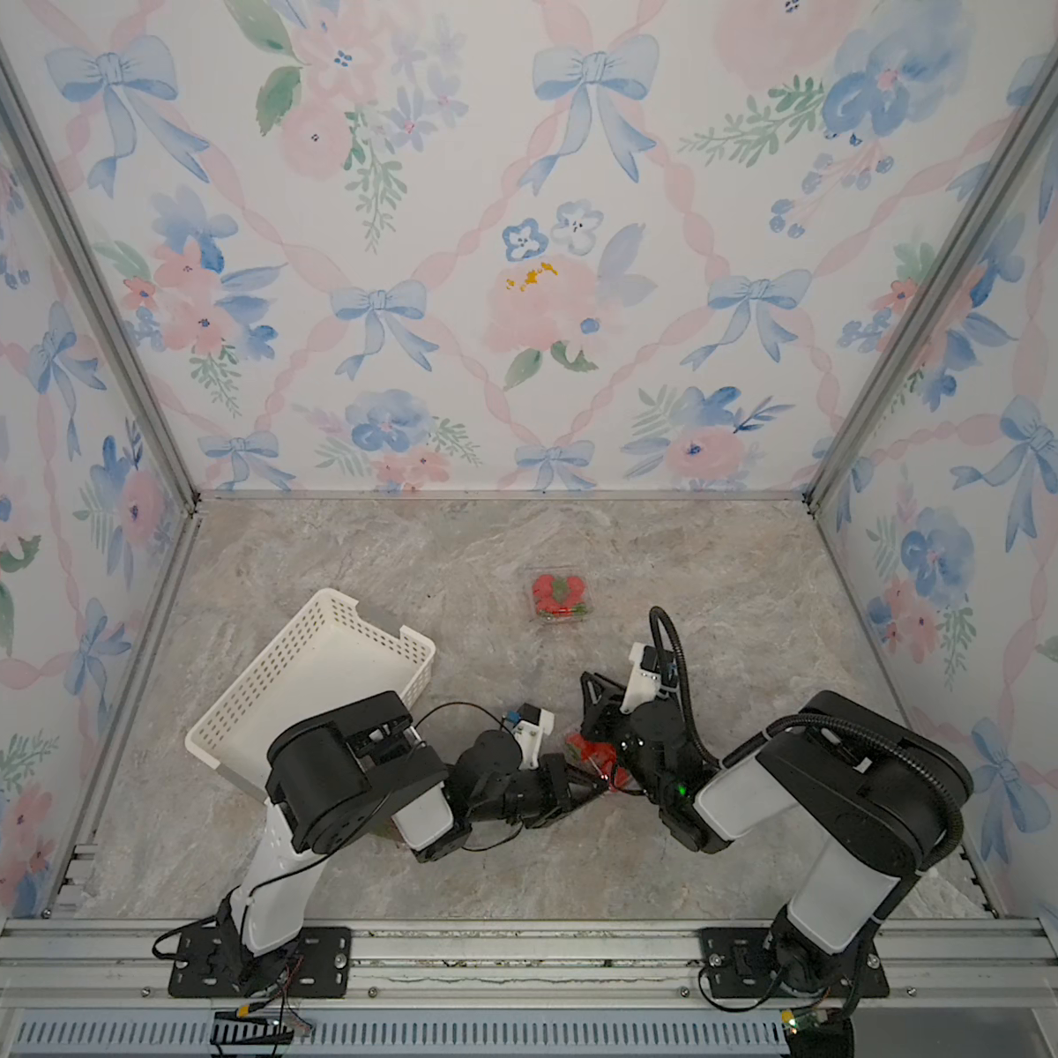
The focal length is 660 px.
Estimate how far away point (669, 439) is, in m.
1.187
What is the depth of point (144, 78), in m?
0.767
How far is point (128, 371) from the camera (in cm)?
102.5
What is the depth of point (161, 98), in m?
0.777
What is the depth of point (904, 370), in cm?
102.2
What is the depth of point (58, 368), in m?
0.888
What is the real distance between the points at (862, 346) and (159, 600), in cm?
123.0
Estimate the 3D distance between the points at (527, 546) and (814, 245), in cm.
61.1
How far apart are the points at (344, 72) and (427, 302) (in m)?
0.296
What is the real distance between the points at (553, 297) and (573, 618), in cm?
49.0
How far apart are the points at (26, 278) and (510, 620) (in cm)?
80.4
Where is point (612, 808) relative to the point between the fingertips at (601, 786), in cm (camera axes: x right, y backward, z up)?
1.6, -1.0, -3.2
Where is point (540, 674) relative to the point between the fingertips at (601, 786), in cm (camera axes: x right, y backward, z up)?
-6.4, -13.9, 12.5
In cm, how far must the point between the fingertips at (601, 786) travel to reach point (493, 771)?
21.7
